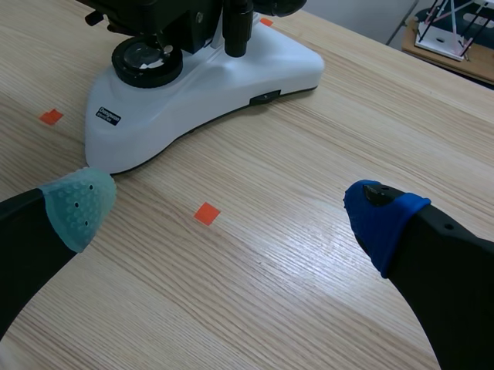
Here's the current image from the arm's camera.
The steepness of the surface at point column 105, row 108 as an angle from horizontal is 20°.
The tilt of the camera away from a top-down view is 29°.
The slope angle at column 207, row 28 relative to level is 81°.
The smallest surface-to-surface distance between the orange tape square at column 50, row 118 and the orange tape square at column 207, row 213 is 20cm.
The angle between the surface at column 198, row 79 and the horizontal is 41°.
